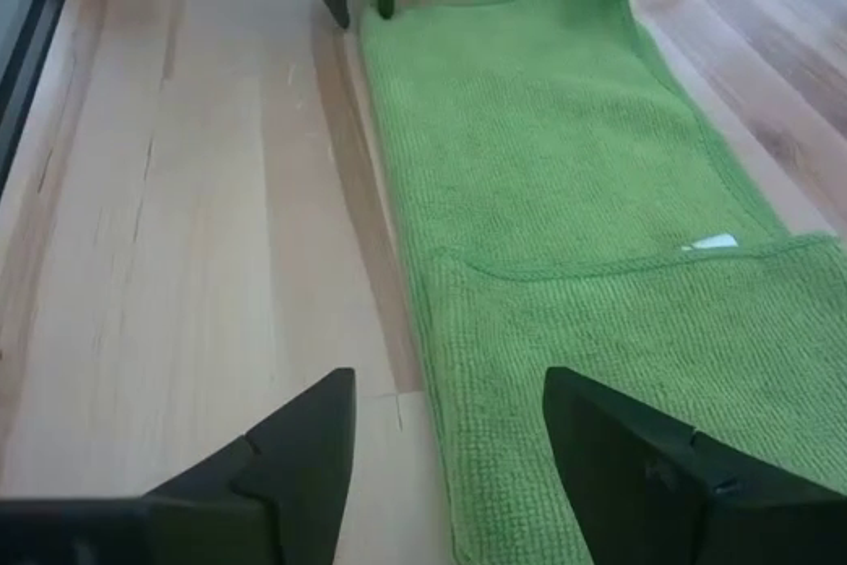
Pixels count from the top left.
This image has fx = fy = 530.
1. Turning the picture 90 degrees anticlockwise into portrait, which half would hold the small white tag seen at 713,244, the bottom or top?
top
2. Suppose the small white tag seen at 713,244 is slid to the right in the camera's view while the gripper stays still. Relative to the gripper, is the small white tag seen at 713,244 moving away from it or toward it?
away from it
